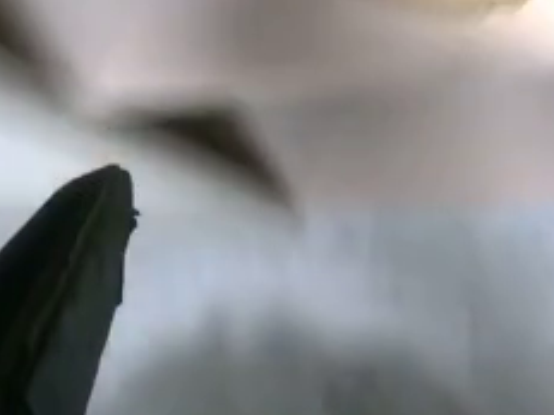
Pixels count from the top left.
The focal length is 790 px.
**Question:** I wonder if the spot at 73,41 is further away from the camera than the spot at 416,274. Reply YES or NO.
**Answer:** NO.

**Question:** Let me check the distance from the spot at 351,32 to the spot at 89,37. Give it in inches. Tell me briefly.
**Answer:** Close to 5.1 inches.

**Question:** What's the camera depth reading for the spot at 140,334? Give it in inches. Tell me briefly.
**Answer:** It's about 31.9 inches away.

